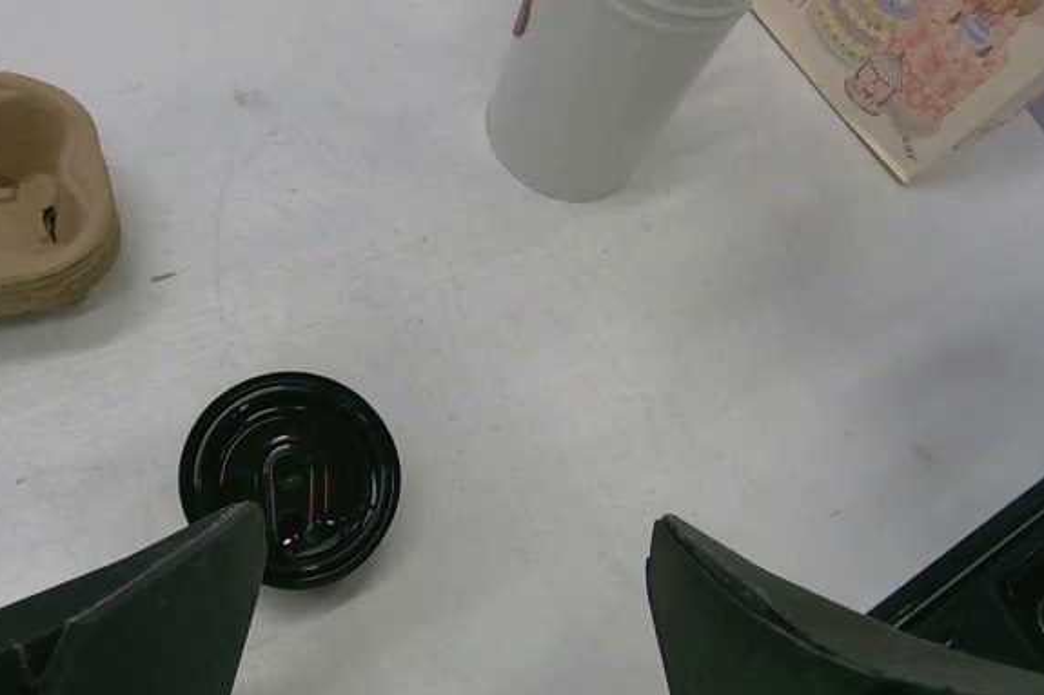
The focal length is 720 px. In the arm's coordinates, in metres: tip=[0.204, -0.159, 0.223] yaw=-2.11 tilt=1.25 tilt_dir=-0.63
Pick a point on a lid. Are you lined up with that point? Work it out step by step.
Lid: pixel (289, 443)
Going straight down, the gripper lands at: (357, 625)
Offset right in the image ≈ -0.040 m
Offset up in the image ≈ 0.072 m
Image right, in the arm's axes = (cos(yaw), sin(yaw)) = (cos(-2.11), sin(-2.11)) = (-0.513, -0.858)
Image up, in the arm's axes = (-sin(yaw), cos(yaw)) = (0.858, -0.513)
Move = offset right × image right + offset up × image up = -0.040 × (-0.513, -0.858) + 0.072 × (0.858, -0.513) = (0.082, -0.003) m
New position = tip + move = (0.204, -0.159) + (0.082, -0.003) = (0.286, -0.162) m
Distance to move = √(0.082² + (-0.003)²) = 0.082 m
Lined up (within 0.02 m)? 0.082 ≥ 0.02, so no
